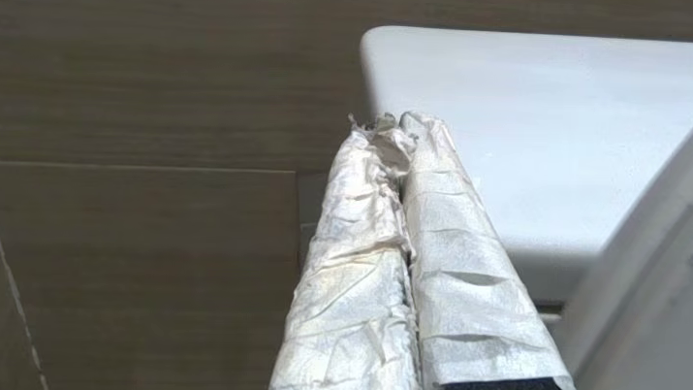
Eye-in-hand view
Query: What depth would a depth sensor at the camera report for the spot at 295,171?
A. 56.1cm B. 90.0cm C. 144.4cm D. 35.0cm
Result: A.
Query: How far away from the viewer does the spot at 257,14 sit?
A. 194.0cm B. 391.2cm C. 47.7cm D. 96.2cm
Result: C.
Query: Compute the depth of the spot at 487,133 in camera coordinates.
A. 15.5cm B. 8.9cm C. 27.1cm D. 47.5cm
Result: C.
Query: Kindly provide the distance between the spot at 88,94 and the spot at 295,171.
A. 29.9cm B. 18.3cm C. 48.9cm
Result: B.
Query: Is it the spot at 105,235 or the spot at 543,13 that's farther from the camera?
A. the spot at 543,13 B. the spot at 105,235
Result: B.
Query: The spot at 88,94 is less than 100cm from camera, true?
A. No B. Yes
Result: B.
